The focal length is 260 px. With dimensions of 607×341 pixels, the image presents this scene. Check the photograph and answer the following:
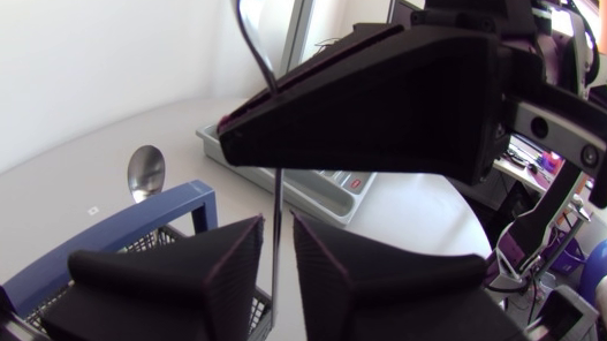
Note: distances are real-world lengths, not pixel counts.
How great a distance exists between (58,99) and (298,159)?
64.3cm

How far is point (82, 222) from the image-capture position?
29.9 centimetres

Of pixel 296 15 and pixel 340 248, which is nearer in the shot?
pixel 340 248

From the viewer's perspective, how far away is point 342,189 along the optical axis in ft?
1.634

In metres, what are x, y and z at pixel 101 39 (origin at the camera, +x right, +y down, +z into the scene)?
(-0.470, -0.304, 0.421)

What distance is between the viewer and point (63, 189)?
331 millimetres

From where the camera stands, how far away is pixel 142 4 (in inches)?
18.55

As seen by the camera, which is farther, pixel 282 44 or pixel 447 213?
pixel 282 44

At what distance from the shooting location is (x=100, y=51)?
1.423 feet

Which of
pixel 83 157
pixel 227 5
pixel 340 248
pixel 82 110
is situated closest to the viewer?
pixel 340 248

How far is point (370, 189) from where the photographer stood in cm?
59.3

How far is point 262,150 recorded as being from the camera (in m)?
0.074

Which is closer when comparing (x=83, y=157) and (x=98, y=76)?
(x=83, y=157)

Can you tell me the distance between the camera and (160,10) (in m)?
0.535

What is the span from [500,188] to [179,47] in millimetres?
2738

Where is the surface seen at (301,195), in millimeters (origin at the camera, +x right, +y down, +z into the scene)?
(-4, 42, 447)

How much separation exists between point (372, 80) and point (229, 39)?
968mm

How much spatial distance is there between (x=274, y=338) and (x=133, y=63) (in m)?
0.695

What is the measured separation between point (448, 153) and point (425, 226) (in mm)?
520

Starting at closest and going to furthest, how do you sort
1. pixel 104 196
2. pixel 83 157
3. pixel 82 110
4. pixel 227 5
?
pixel 104 196, pixel 83 157, pixel 82 110, pixel 227 5

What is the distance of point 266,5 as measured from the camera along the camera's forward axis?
944 mm

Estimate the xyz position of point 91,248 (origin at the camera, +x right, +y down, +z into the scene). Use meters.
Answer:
(-0.095, 0.038, 0.087)

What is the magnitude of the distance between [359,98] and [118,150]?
58.4cm
